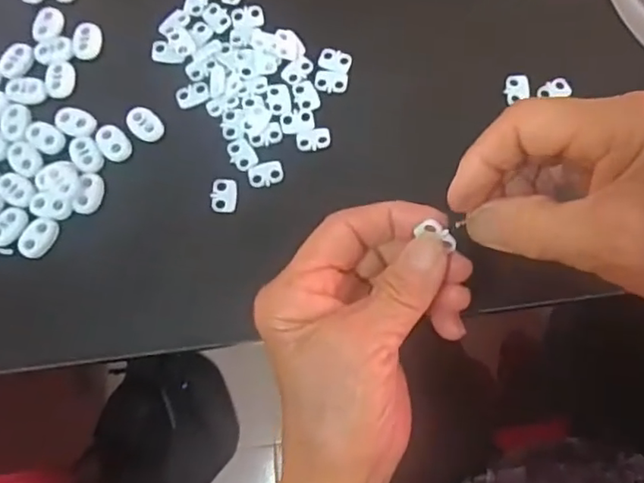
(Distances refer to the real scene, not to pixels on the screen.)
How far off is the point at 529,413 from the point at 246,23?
1.549 ft

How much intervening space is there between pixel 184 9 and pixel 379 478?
0.934 feet

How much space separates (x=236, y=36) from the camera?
351 mm

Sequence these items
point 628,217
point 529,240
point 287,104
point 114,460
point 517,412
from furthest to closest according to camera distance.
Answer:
point 114,460, point 517,412, point 287,104, point 529,240, point 628,217

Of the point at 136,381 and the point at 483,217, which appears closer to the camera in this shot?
the point at 483,217

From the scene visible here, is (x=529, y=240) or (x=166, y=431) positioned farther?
(x=166, y=431)

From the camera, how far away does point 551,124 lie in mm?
198

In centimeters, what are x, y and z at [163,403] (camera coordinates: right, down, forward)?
(-26.2, 27.7, 105.3)

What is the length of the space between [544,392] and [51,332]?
57.8 cm

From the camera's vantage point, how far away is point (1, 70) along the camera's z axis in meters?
0.365

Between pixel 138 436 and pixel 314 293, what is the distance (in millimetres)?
953

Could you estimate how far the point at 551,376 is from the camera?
1.929 feet

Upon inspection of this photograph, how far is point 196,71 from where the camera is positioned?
1.146ft

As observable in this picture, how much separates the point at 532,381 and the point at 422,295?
426 millimetres

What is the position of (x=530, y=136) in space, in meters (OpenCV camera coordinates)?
(0.077, -0.039, 0.204)

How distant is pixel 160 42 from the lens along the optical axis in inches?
13.93

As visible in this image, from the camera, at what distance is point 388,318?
0.224 meters

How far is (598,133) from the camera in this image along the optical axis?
0.619 ft

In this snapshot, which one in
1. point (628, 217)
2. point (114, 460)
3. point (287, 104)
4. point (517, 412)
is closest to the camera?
point (628, 217)

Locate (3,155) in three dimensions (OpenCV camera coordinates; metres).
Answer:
(-0.171, -0.047, 0.350)

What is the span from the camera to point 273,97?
13.27 inches

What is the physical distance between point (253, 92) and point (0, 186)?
0.475 feet

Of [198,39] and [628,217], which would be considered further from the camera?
[198,39]
